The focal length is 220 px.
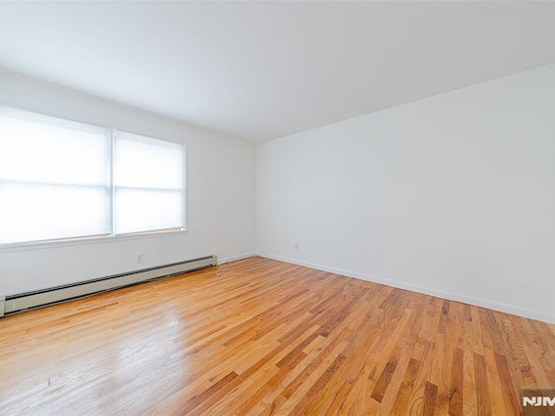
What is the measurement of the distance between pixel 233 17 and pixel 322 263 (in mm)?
3658

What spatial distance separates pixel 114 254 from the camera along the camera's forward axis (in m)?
3.00

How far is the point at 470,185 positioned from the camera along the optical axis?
275 centimetres

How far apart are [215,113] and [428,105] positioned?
306 cm

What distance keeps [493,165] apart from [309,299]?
2695 millimetres

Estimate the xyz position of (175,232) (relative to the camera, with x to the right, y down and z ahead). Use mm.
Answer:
(-1787, 433, 3689)

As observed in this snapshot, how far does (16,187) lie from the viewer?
229cm

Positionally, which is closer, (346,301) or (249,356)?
(249,356)

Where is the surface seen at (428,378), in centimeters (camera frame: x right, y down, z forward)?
(104, 118, 155)

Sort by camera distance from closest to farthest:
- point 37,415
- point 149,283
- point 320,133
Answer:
point 37,415
point 149,283
point 320,133

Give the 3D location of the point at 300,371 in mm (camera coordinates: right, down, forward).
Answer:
(159, 1178, 1565)

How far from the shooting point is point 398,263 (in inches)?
128

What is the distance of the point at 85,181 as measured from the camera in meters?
2.76

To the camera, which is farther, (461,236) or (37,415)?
(461,236)

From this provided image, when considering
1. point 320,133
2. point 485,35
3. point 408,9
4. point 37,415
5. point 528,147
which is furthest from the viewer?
point 320,133

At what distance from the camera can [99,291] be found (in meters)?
2.77

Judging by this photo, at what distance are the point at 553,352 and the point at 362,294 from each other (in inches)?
62.4

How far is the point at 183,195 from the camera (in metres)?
3.83

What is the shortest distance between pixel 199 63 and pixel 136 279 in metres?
3.00

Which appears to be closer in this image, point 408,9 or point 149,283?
point 408,9

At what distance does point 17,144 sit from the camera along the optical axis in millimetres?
2301

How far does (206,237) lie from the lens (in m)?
4.18

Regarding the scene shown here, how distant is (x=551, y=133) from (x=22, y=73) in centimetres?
569
